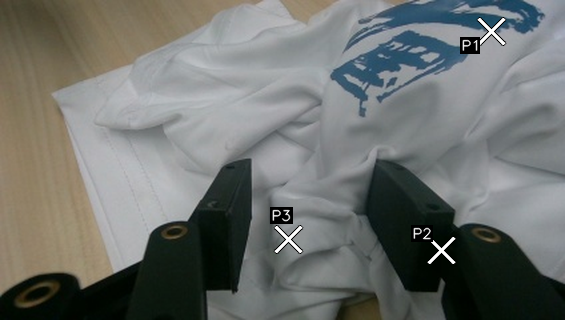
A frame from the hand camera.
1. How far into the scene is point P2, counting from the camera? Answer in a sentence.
Point P2 sits 6.5 cm from the camera.
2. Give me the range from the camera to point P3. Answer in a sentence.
The depth of point P3 is 8.8 cm.
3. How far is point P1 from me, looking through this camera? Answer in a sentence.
The camera's distance to point P1 comes out to 7.8 cm.
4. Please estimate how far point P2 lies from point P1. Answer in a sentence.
The real-world distance between point P2 and point P1 is approximately 6.0 cm.
